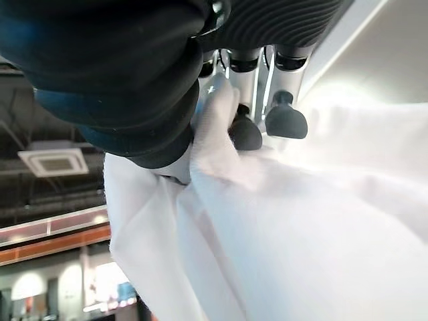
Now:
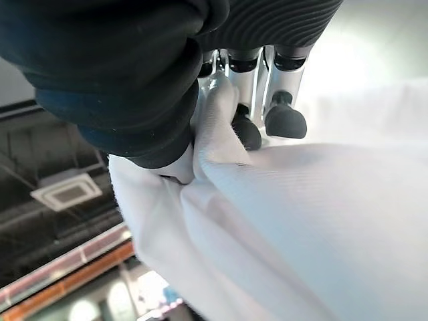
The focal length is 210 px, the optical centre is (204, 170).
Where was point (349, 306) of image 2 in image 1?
out of view
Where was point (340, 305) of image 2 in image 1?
out of view
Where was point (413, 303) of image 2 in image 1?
out of view
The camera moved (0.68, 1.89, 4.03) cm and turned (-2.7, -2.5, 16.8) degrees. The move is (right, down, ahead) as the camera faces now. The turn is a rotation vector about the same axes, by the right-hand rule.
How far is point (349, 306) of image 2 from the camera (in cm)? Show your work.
Match in image 1: out of view, so can't triangulate
Depth by eye: about 8.0 cm
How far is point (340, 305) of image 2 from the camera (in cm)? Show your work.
Match in image 1: out of view, so can't triangulate
Depth by eye: about 8.1 cm
